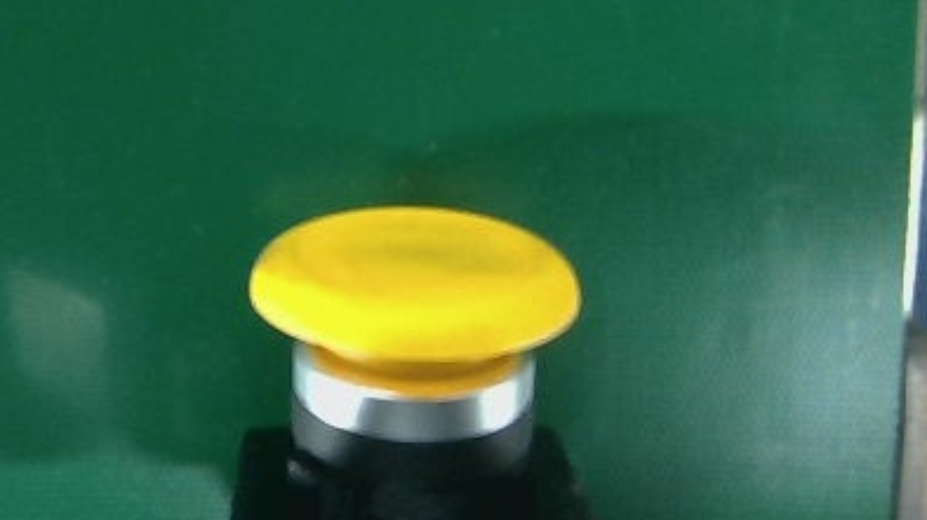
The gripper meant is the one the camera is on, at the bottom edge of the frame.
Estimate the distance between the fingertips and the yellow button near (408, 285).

approximately 0.044 m

